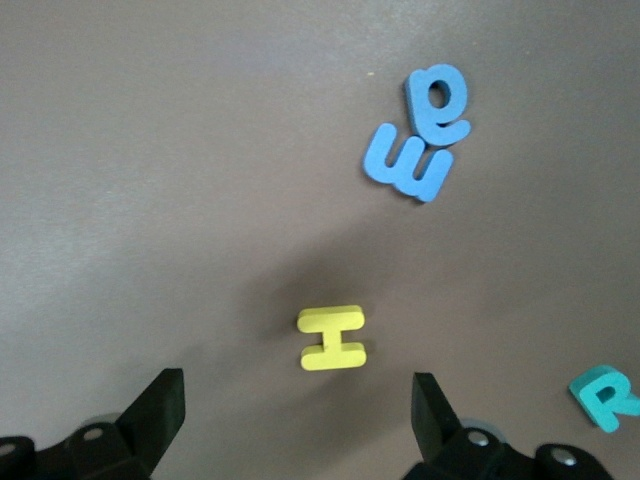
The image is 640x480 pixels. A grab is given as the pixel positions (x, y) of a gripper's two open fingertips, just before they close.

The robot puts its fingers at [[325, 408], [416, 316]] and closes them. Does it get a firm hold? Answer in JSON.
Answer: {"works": false, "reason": "slips"}

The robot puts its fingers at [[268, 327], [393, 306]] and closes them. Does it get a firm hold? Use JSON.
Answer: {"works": true}

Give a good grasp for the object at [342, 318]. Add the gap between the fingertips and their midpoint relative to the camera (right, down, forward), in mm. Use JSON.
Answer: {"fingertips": [[278, 338], [385, 332]], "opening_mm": 53, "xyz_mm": [4, 45, 191]}

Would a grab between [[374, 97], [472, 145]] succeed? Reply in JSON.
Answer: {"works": true}

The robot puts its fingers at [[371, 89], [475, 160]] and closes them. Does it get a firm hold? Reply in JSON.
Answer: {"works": true}

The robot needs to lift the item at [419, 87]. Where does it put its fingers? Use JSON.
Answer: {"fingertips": [[355, 122], [464, 173]]}

